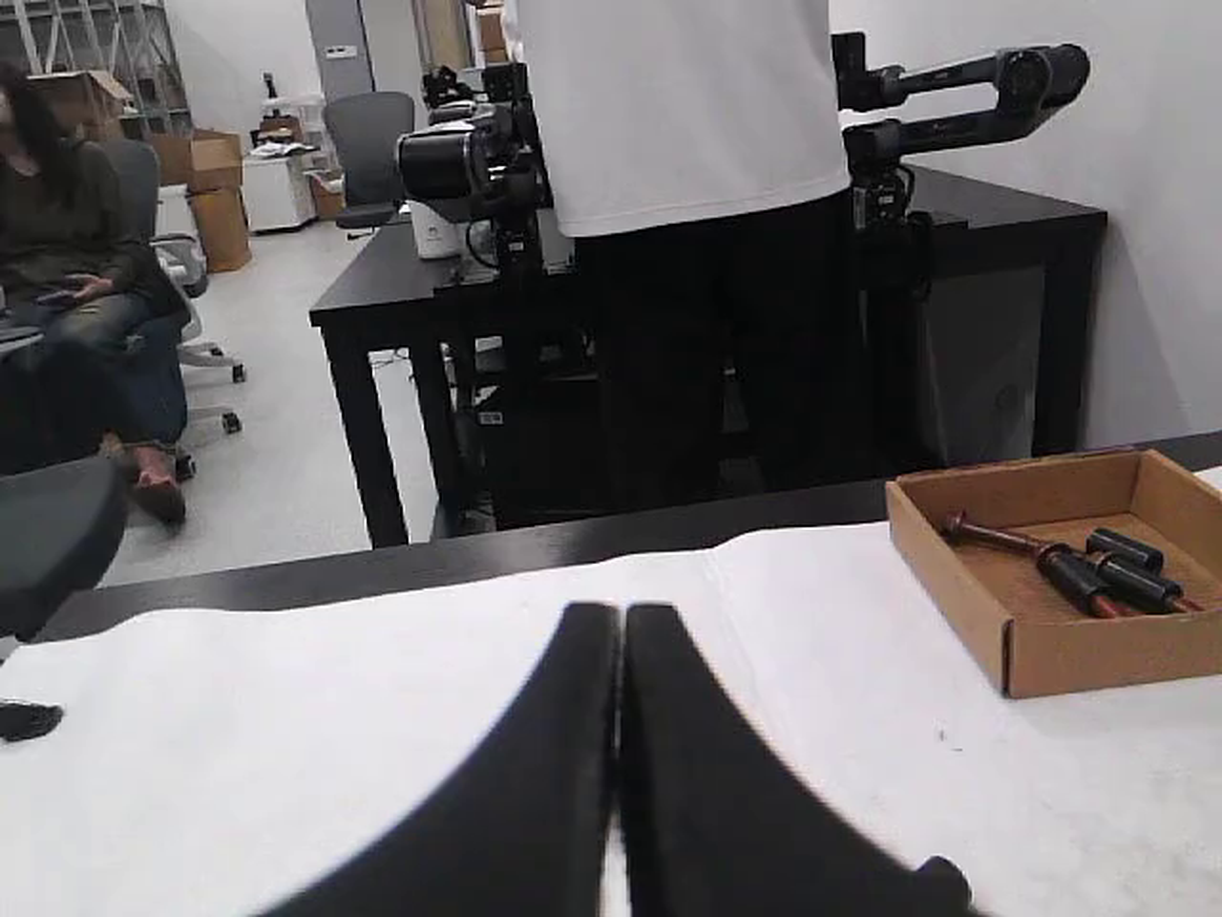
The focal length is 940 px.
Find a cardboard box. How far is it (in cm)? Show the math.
Position in the image: (218, 211)
Opposite edges: (213, 192), (233, 270)
Size in the image = sqrt((233 - 213)**2 + (270 - 192)**2) = 81 px
Real size ~ 43.0 cm
Depth = focal length * real size / size in the image = 940 * 43.0 / 81 = 499.0 cm
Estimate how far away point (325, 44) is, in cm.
538.7
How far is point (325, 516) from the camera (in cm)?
251.9
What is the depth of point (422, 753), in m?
0.421
